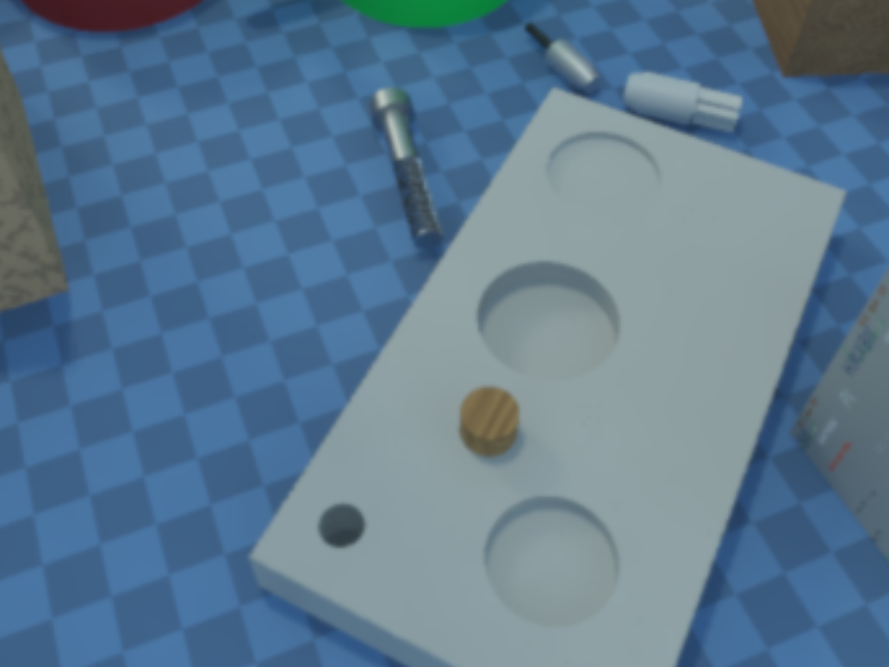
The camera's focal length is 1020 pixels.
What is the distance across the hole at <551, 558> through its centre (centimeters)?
3.3
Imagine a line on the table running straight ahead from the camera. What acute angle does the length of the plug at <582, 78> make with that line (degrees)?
35
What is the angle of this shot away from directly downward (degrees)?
33
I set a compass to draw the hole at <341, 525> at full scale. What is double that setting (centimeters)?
1.2
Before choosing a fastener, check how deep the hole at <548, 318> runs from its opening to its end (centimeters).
1.0
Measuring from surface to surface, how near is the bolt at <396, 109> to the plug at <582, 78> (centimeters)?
5.6
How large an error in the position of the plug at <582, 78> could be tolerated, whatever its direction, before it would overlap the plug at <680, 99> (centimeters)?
1.0
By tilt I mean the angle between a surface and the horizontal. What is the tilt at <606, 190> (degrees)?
0
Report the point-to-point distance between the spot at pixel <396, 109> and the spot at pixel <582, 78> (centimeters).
7.0
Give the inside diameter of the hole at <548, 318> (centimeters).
4.1
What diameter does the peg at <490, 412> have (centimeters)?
1.5
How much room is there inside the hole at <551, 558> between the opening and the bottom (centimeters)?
0.6
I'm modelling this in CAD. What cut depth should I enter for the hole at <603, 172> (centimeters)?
0.3
